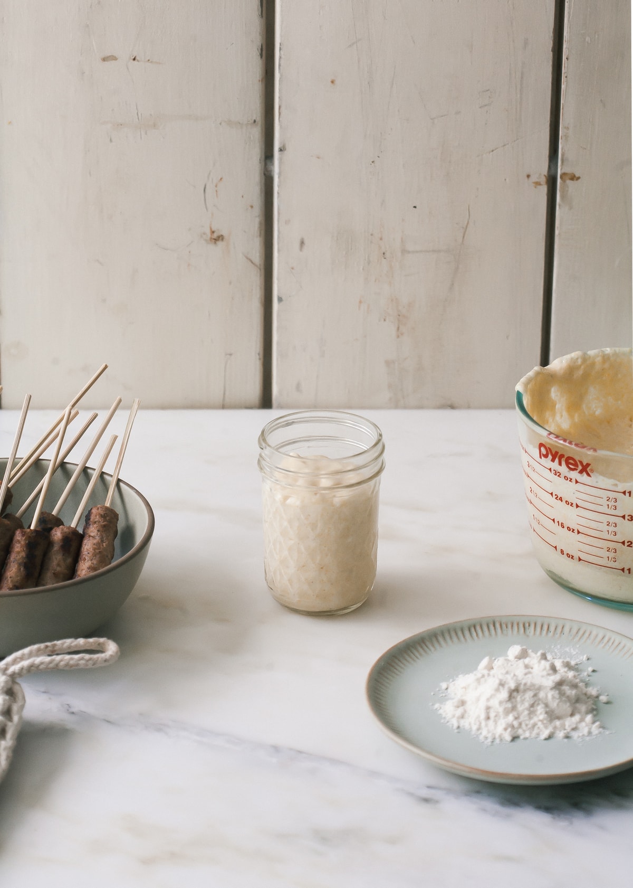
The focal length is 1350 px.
- the glass mason jar at pixel (319,508) width estimate: 6.4 cm
- the pile of white flour size along longest axis: 8.5 cm
- depth to the wooden skewer at pixel (50,468): 79.1 cm
- estimated width of the grilled sausage link at pixel (97,540): 1.7 cm
- distance camera to the pile of white flour: 67.9 cm
